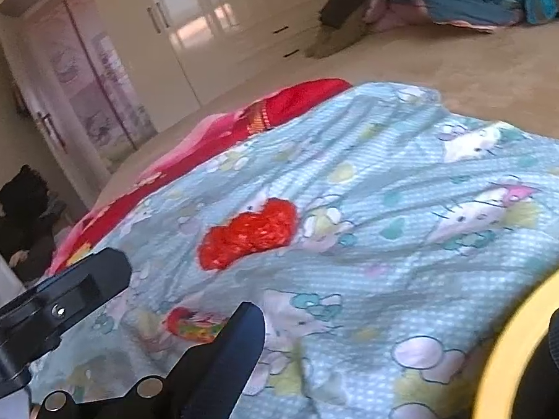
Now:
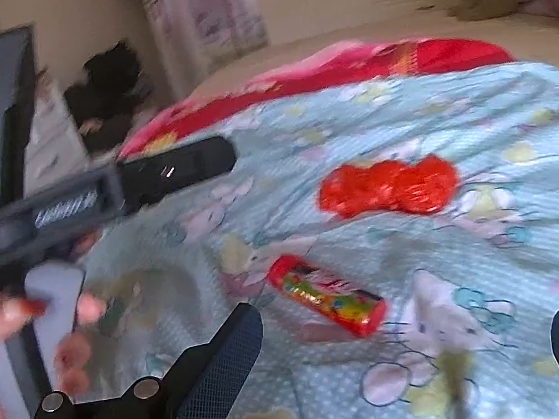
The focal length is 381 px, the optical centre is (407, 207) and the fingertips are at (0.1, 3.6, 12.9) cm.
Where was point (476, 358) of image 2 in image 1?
[305, 340]
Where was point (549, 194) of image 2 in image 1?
[368, 199]
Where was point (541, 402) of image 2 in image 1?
[362, 361]
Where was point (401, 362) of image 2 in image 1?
[264, 361]
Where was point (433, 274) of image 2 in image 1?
[274, 290]
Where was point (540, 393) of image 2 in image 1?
[360, 355]
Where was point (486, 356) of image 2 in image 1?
[313, 337]
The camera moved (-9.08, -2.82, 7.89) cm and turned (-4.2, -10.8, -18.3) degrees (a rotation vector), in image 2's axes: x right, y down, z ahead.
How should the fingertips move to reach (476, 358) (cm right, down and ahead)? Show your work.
Same point in image 1: (305, 340)
Lens distortion: too large to triangulate
Estimated depth ≈ 21.1 cm
Right of the camera ≈ 4.1 cm
Down from the camera ≈ 9.0 cm
Offset = (right, down, depth) − fingertips = (4.1, 9.0, 21.1) − (0.1, 3.6, 12.9) = (4.0, 5.4, 8.2) cm
Between the fingers? no
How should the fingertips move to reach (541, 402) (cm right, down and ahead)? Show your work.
Same point in image 1: (362, 361)
Lens distortion: too large to triangulate
Estimated depth ≈ 18.8 cm
Right of the camera ≈ 7.7 cm
Down from the camera ≈ 11.2 cm
Offset = (right, down, depth) − fingertips = (7.7, 11.2, 18.8) − (0.1, 3.6, 12.9) = (7.6, 7.6, 5.9) cm
Between the fingers? no
